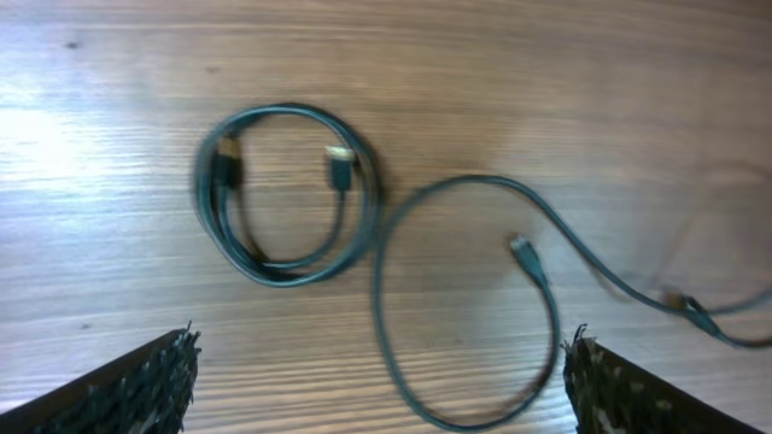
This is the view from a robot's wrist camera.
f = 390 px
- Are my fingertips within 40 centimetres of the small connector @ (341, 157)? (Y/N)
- Y
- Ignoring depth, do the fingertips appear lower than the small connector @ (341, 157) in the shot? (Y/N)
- Y
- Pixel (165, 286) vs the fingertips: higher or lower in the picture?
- higher
